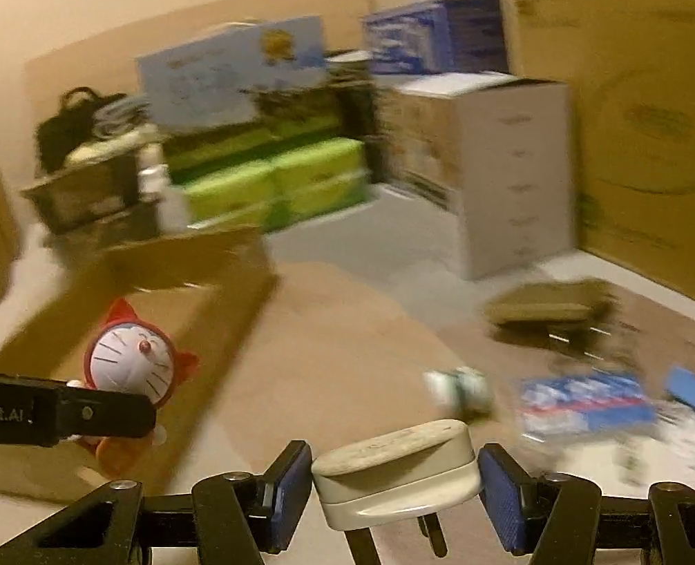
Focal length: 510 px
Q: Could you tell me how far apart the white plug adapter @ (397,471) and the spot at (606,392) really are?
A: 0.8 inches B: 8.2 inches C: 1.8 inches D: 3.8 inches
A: B
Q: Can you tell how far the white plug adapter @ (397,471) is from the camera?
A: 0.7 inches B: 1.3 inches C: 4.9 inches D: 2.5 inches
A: C
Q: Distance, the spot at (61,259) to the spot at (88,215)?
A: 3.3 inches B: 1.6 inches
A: A
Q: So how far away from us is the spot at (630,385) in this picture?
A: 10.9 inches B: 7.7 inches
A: A
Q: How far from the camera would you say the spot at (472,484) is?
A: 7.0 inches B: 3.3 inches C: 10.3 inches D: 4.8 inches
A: D
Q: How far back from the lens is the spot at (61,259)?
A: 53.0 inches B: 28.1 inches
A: B
